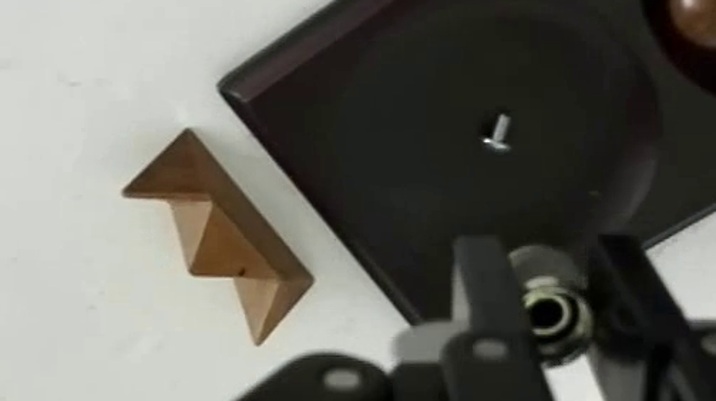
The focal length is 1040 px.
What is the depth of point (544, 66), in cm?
28.3
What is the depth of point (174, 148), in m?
0.300
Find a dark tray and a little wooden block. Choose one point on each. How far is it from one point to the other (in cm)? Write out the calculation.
Dark tray: at (359, 182), depth ≈ 30.0 cm
Little wooden block: at (229, 238), depth ≈ 29.6 cm
Offset across the image ≈ 4.0 cm
Depth offset = 30.0 - 29.6 = 0.4 cm
Straight-line distance = √(offset across the image² + depth offset²) = √(4.0² + 0.4²) = 4.0 cm
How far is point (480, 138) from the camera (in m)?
0.294
